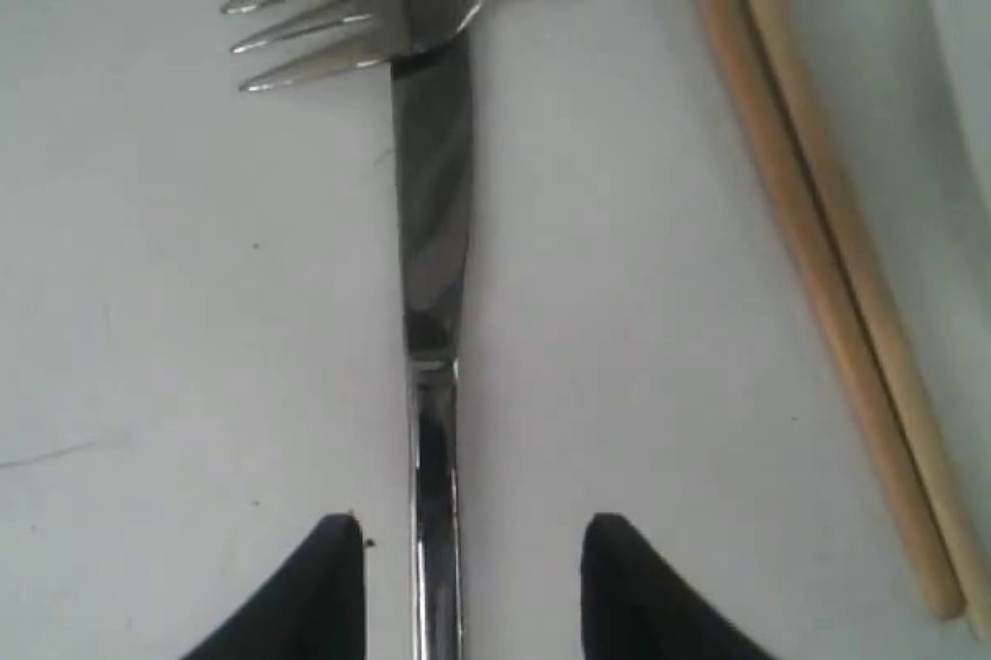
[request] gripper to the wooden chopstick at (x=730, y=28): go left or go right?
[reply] right
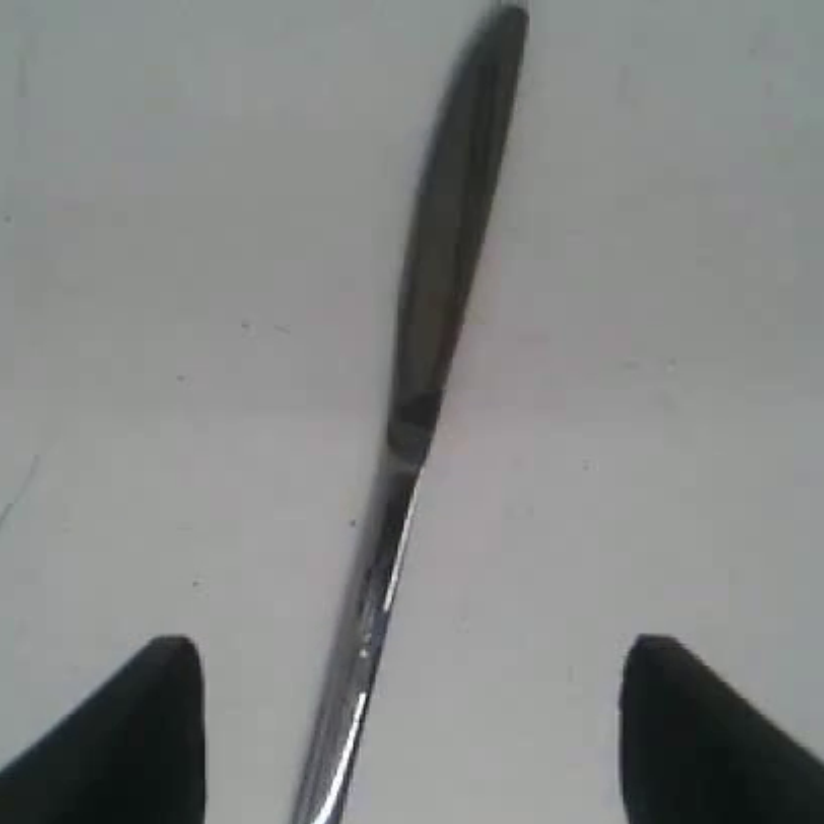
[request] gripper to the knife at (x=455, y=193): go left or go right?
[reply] right
